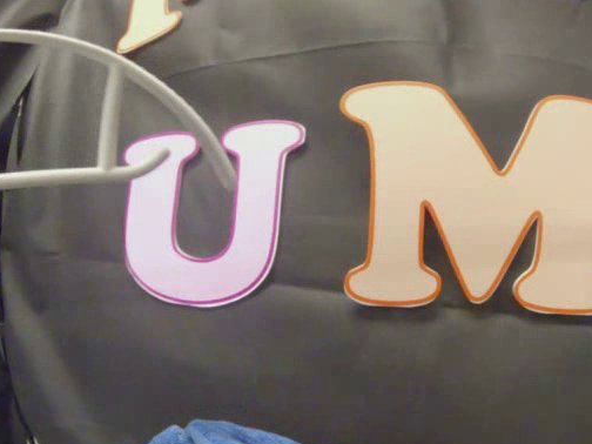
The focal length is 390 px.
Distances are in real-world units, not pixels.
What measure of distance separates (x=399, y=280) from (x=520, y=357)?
0.191 meters

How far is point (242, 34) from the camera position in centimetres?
53.9

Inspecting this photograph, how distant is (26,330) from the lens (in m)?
0.566

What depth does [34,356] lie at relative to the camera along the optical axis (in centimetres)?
55.4

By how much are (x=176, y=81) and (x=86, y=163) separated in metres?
0.235

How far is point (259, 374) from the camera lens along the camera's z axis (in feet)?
1.505

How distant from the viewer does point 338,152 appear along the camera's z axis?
472 mm

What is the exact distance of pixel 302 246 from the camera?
0.482 m

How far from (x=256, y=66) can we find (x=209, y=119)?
11.9cm

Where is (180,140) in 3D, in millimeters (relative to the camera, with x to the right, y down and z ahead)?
(-181, -155, 569)

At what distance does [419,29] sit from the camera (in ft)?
1.414

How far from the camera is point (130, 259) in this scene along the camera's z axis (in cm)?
54.1

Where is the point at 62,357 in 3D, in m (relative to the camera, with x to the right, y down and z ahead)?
(-0.429, 0.253, 0.541)

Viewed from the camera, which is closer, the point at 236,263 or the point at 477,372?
the point at 477,372

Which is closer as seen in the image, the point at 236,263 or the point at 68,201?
the point at 236,263

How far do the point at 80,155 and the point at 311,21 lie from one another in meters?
0.484

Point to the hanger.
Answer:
(12, 115)

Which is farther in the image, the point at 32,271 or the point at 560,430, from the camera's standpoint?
the point at 32,271
